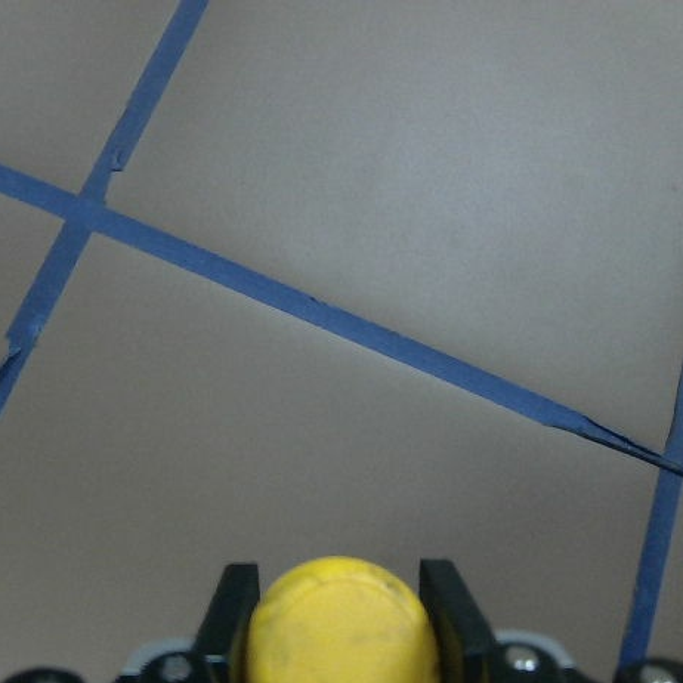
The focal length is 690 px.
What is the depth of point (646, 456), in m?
0.258
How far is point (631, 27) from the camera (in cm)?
30.4
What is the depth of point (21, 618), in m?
0.211
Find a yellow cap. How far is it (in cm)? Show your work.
Pixel: (342, 639)
Endpoints: (250, 633), (432, 633)
Apparent size = 432 - 250 = 182 px
Actual size: about 3.5 cm
Depth = focal length * actual size / apparent size = 690 * 3.5 / 182 = 13.3 cm
